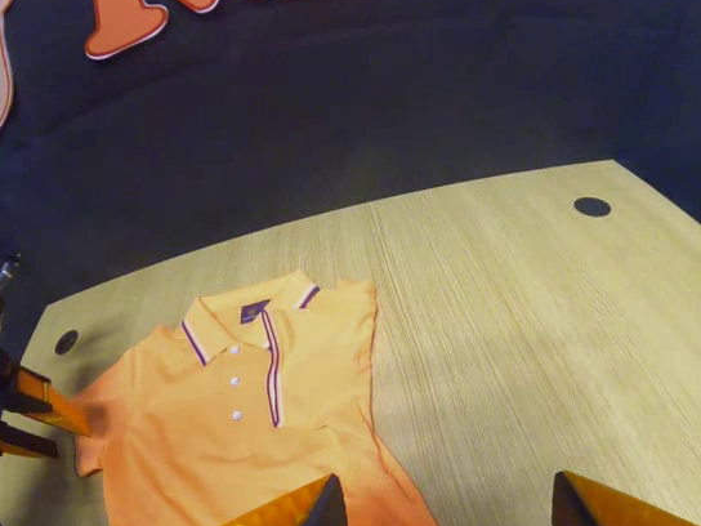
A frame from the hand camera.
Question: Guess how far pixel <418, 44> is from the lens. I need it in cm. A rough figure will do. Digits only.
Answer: 45

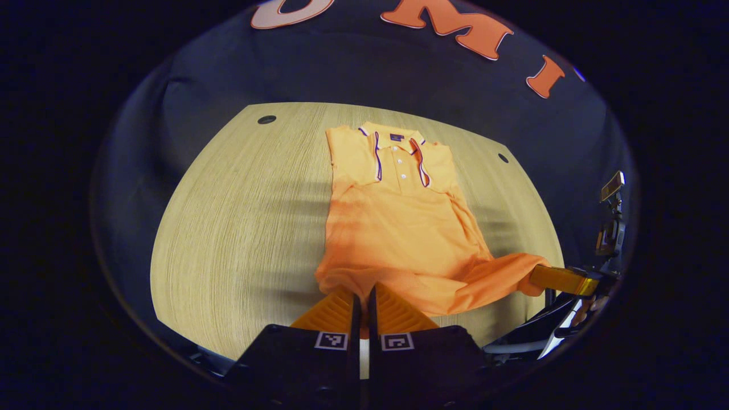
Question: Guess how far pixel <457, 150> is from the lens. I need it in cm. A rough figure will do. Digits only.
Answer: 49

